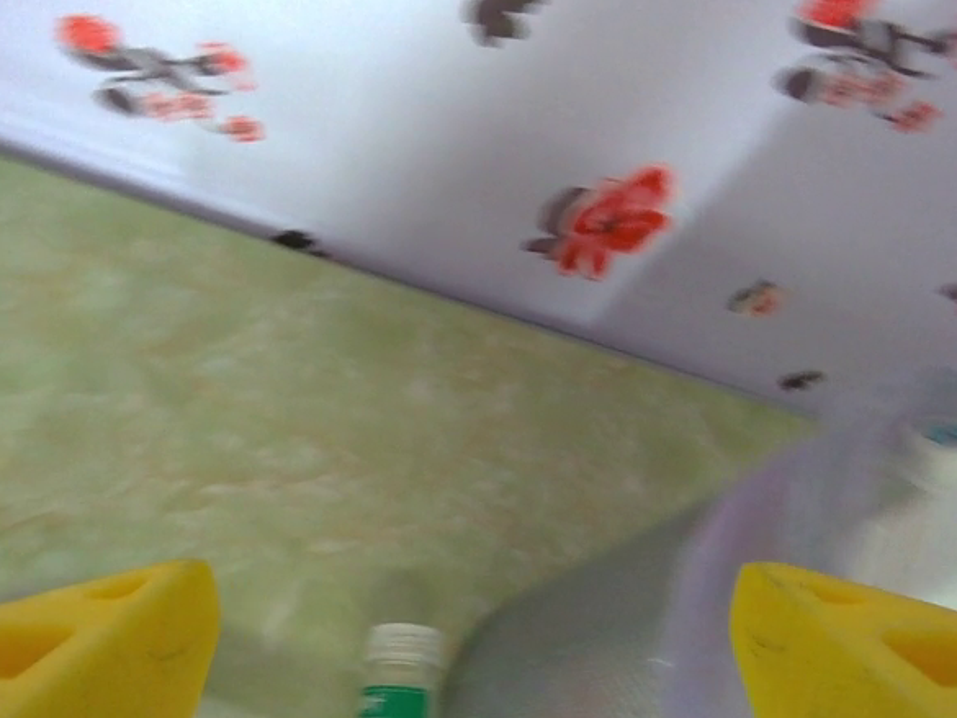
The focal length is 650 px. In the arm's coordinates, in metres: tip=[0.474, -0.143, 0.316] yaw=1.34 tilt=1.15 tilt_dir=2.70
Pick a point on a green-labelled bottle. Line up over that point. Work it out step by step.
Green-labelled bottle: at (395, 689)
Going straight down, the gripper lands at: (220, 705)
Gap right in the image: about 0.079 m
Gap up in the image: about 0.009 m
Image right, in the arm's axes = (cos(yaw), sin(yaw)) = (cos(1.34), sin(1.34)) = (0.229, 0.973)
Image up, in the arm's axes = (-sin(yaw), cos(yaw)) = (-0.973, 0.229)
Move = gap right * image right + gap up * image up = 0.079 * (0.229, 0.973) + 0.009 * (-0.973, 0.229) = (0.009, 0.079) m
Goal = tip + move = (0.474, -0.143) + (0.009, 0.079) = (0.483, -0.064) m
Distance to move = sqrt(0.009^2 + 0.079^2) = 0.080 m
Lined up already (within 0.02 m)? 0.080 >= 0.02, so no
